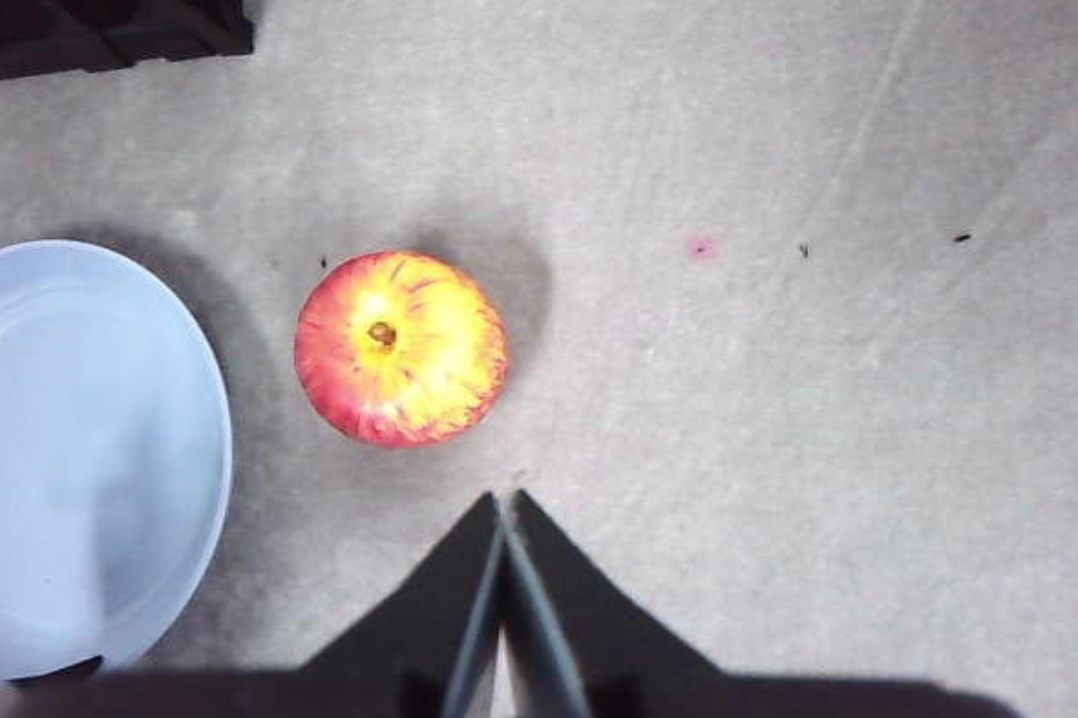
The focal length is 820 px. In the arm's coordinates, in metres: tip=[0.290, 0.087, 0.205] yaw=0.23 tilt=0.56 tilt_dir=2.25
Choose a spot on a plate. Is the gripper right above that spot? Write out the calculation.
Plate: pixel (73, 439)
Spot straight below the gripper: (633, 481)
Offset right in the picture ≈ -0.261 m
Offset up in the picture ≈ 0.015 m
Picture right, in the arm's axes = (cos(yaw), sin(yaw)) = (cos(0.23), sin(0.23)) = (0.974, 0.228)
Picture up, in the arm's axes = (-sin(yaw), cos(yaw)) = (-0.228, 0.974)
Move = offset right × picture right + offset up × picture up = -0.261 × (0.974, 0.228) + 0.015 × (-0.228, 0.974) = (-0.258, -0.045) m
Target = tip + move = (0.290, 0.087) + (-0.258, -0.045) = (0.032, 0.042) m
Length of the move = √((-0.258)² + (-0.045)²) = 0.262 m
Lined up (within 0.02 m)? 0.262 ≥ 0.02, so no
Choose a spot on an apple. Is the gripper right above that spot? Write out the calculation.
Apple: pixel (402, 351)
Spot straight below the gripper: (633, 481)
Offset right in the picture ≈ -0.073 m
Offset up in the picture ≈ 0.045 m
Picture right, in the arm's axes = (cos(yaw), sin(yaw)) = (cos(0.23), sin(0.23)) = (0.974, 0.228)
Picture up, in the arm's axes = (-sin(yaw), cos(yaw)) = (-0.228, 0.974)
Move = offset right × picture right + offset up × picture up = -0.073 × (0.974, 0.228) + 0.045 × (-0.228, 0.974) = (-0.081, 0.027) m
Target = tip + move = (0.290, 0.087) + (-0.081, 0.027) = (0.209, 0.114) m
Length of the move = √((-0.081)² + 0.027²) = 0.085 m
Lined up (within 0.02 m)? 0.085 ≥ 0.02, so no
